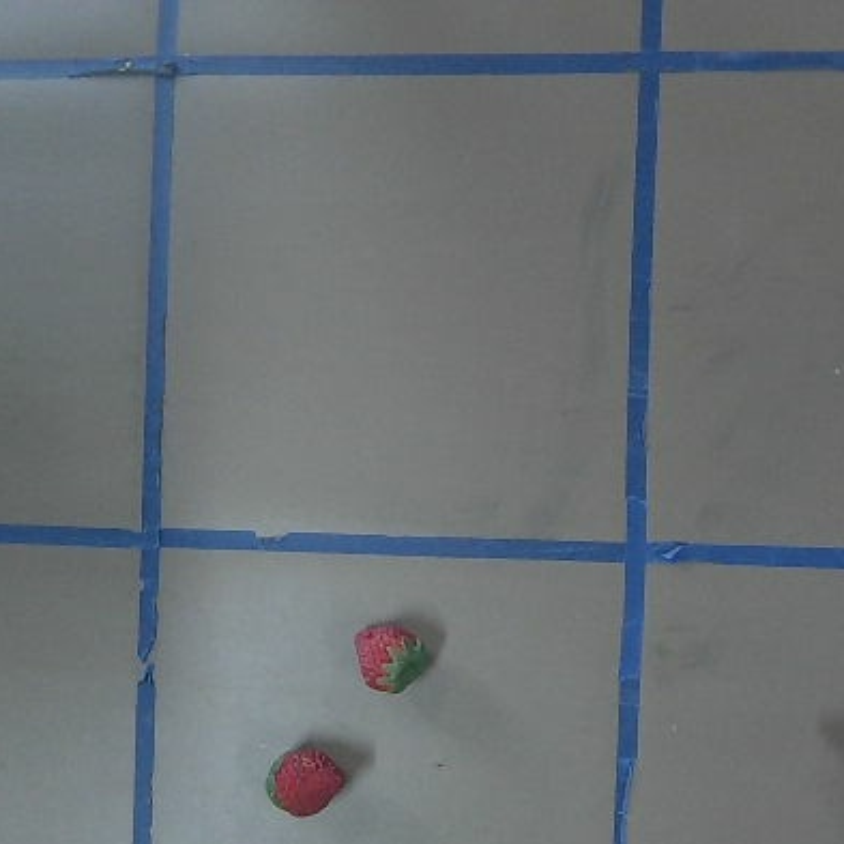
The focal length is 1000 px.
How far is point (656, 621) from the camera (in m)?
0.49
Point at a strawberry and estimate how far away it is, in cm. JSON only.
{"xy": [394, 656], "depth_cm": 46.8}
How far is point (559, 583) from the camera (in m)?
0.49
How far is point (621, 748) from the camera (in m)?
0.49
